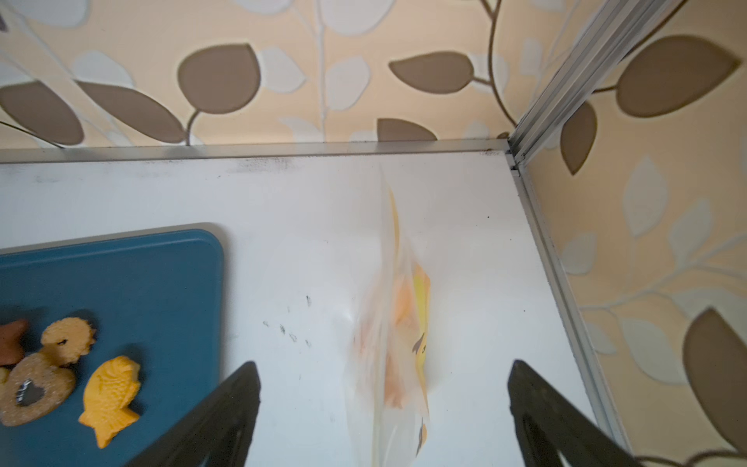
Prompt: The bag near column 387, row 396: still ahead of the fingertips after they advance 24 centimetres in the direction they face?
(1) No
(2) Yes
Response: 1

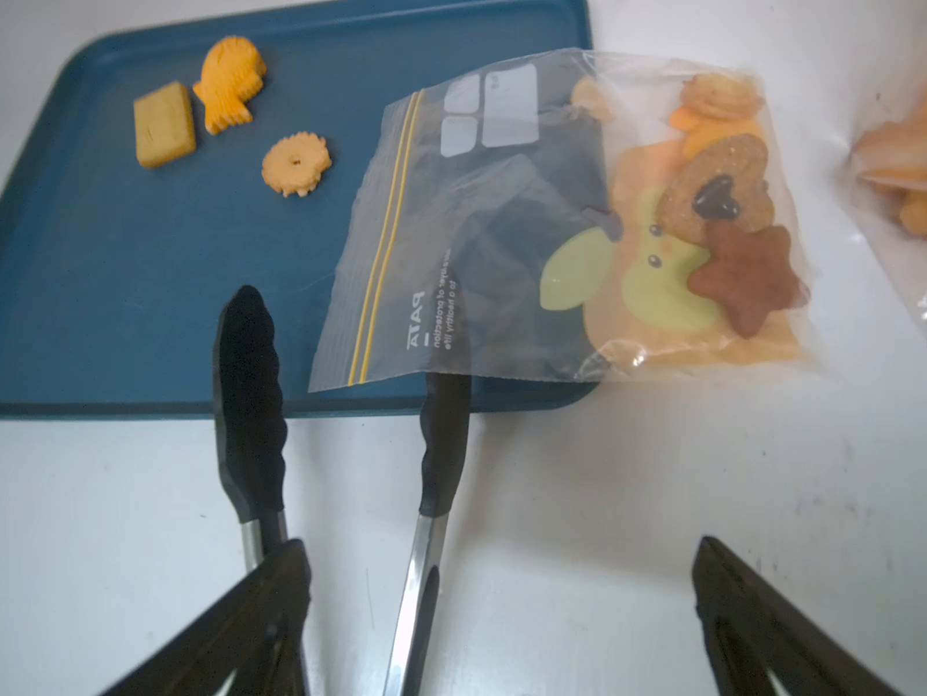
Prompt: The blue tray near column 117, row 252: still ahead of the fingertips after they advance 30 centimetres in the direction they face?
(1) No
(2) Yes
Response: 1

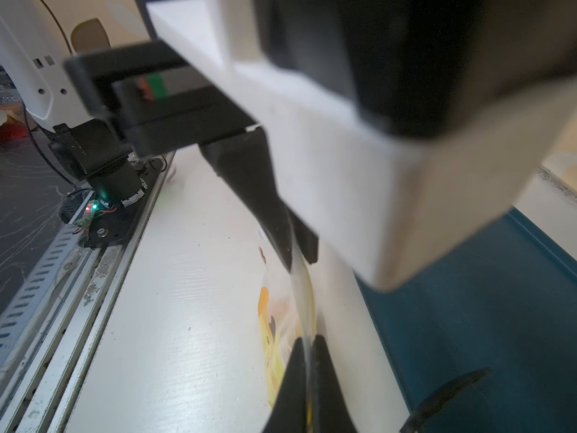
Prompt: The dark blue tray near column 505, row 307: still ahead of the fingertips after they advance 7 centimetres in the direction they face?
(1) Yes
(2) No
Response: 1

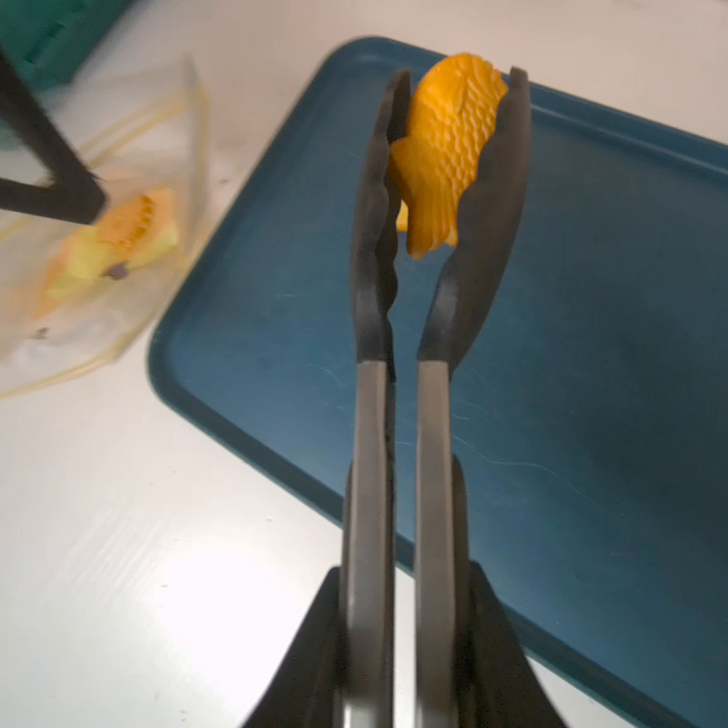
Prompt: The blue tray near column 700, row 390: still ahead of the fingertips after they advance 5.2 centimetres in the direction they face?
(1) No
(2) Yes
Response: 2

